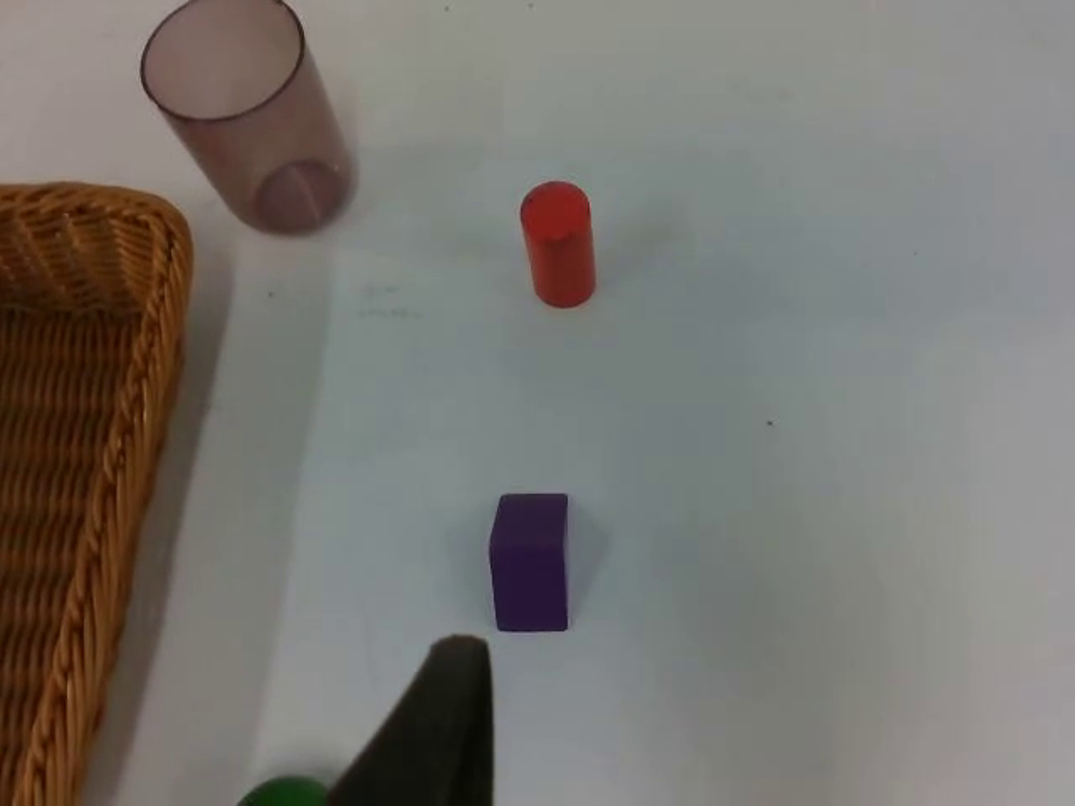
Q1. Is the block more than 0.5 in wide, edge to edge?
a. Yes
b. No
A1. a

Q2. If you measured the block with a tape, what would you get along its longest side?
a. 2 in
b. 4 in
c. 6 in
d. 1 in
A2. a

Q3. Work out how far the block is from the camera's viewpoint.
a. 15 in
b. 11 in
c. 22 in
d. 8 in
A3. a

